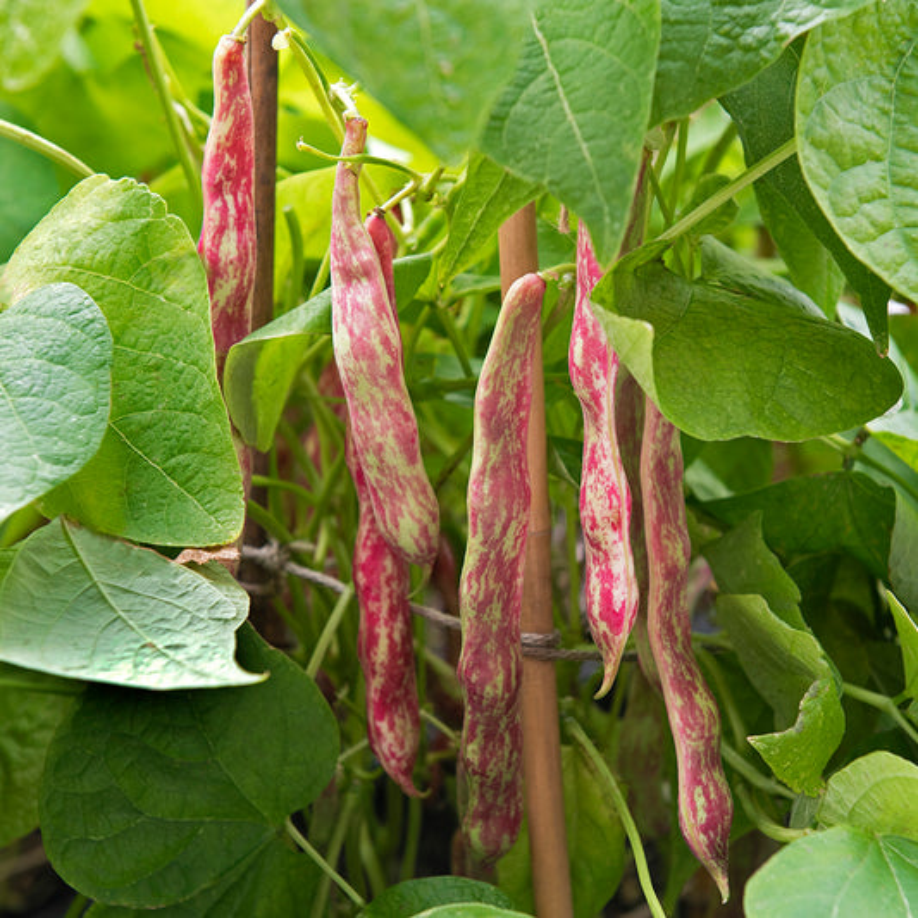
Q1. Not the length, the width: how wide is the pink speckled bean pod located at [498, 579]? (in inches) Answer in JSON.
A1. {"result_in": 0.6}

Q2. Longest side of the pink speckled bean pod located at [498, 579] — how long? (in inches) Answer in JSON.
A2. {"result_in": 5.6}

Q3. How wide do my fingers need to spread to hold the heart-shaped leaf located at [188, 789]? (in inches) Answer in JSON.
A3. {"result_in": 3.2}

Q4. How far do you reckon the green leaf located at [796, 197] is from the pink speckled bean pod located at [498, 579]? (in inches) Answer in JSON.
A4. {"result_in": 4.8}

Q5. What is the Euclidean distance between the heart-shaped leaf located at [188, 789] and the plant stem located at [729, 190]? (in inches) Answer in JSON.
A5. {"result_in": 8.0}

